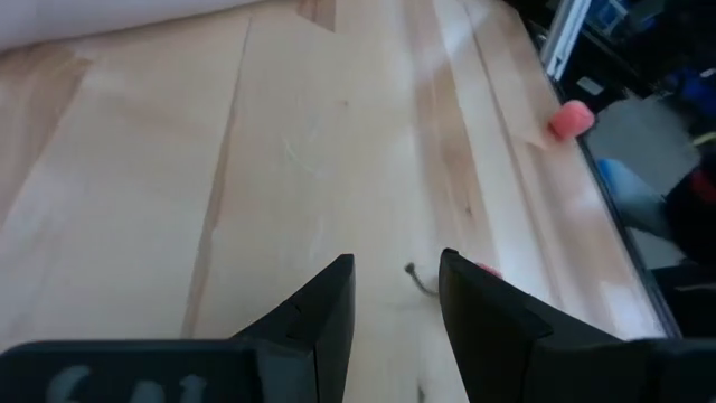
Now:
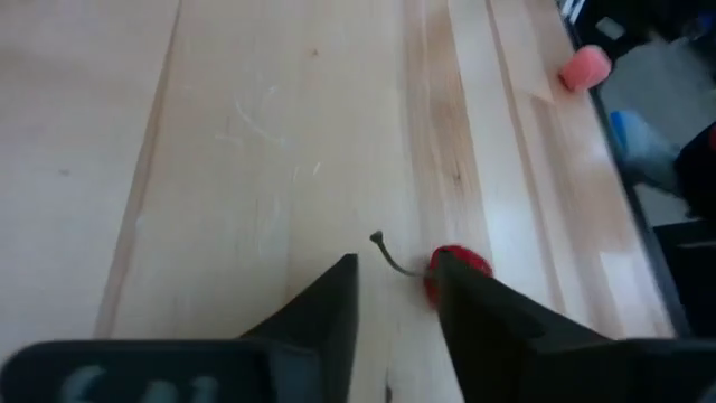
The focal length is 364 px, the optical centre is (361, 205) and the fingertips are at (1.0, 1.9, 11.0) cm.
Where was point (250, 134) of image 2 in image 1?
[297, 168]
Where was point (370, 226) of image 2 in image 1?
[397, 251]
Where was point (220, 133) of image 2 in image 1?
[275, 165]
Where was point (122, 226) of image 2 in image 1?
[201, 236]
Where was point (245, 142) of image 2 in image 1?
[293, 174]
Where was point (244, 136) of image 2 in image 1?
[293, 168]
